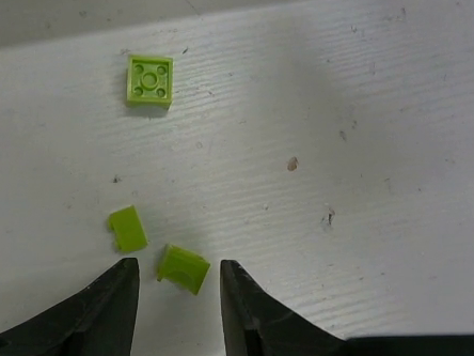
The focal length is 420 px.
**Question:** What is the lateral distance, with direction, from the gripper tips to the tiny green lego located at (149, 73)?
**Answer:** 0.012 meters left

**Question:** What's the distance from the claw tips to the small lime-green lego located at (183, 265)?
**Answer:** approx. 0.002 meters

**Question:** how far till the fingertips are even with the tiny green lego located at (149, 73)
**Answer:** approx. 0.054 meters

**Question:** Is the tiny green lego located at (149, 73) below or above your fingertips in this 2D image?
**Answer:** above

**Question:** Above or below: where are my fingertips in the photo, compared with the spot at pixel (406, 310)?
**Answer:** above

